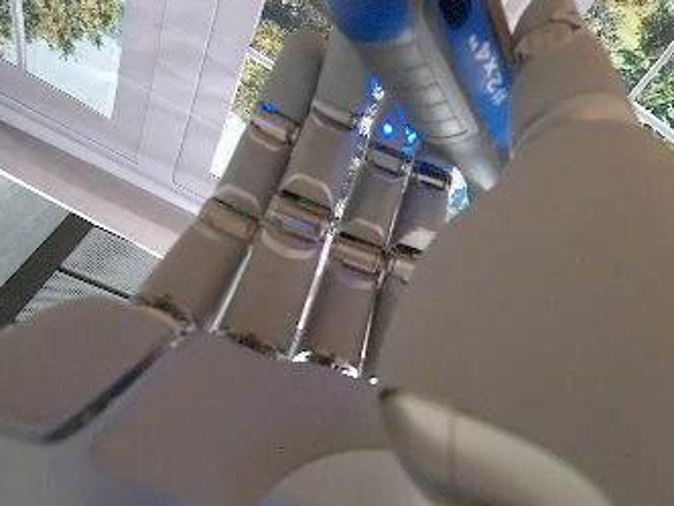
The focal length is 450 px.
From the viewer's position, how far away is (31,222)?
1.399 m

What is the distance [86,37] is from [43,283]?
102.8 cm

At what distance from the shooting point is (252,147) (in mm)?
115

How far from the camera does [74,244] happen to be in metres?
1.558

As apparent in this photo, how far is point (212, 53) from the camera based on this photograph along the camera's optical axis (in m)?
0.613

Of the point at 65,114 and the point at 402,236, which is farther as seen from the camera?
the point at 65,114

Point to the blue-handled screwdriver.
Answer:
(431, 23)

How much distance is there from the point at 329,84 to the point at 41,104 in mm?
761

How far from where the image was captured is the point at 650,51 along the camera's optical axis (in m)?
0.494

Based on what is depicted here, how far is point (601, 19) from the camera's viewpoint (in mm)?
485

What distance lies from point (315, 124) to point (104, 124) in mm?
707

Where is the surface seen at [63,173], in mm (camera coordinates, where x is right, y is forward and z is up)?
(-437, 796, 119)

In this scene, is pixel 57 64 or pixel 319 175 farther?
pixel 57 64

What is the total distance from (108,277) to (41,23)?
1023 millimetres

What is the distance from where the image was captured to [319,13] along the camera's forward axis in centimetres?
55.1

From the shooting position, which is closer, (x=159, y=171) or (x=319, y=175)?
(x=319, y=175)

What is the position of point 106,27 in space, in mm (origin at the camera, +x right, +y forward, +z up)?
(-292, 625, 269)

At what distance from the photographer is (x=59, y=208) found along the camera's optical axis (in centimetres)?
154.2
